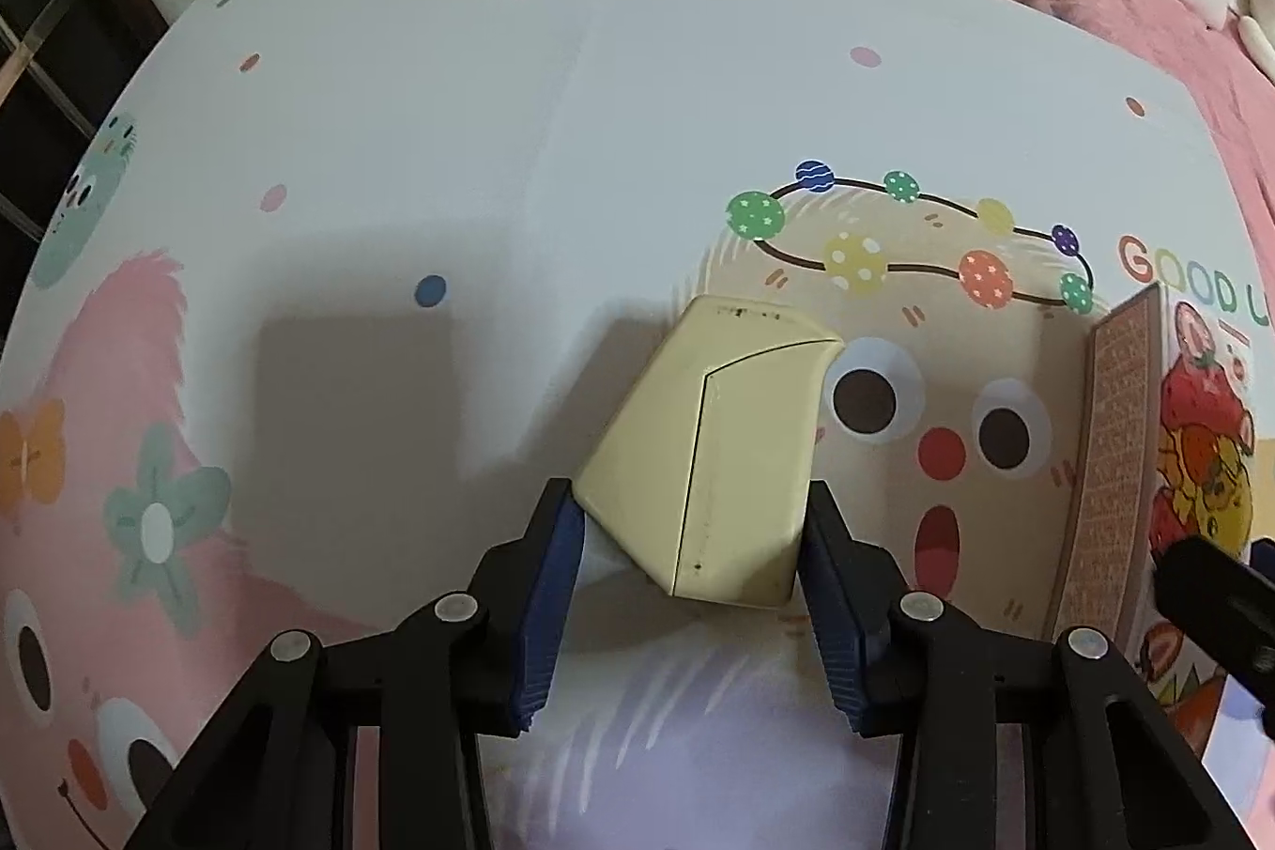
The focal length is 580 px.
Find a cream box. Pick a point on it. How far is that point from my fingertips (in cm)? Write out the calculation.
Where the fingertips would meet: pixel (679, 505), depth ≈ 13.1 cm
Cream box: pixel (709, 447), depth ≈ 11.5 cm
Forward = object depth − fingertip depth = 11.5 − 13.1 = -1.6 cm
Right of the fingertips ≈ 0.6 cm
Down from the fingertips ≈ -1.6 cm
Total distance = √(forward² + right² + down²) = √((-1.6)² + 0.6² + (-1.6)²) = 2.3 cm
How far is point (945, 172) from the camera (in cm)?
17.0
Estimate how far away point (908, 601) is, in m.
0.077
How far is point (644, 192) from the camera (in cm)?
16.4
